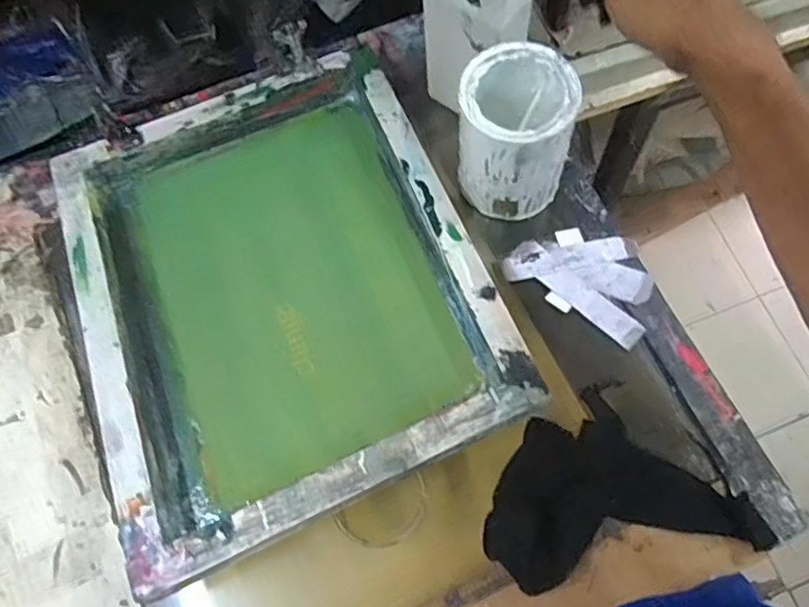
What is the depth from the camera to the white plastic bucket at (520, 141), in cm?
61.0
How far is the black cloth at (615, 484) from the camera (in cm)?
55.8
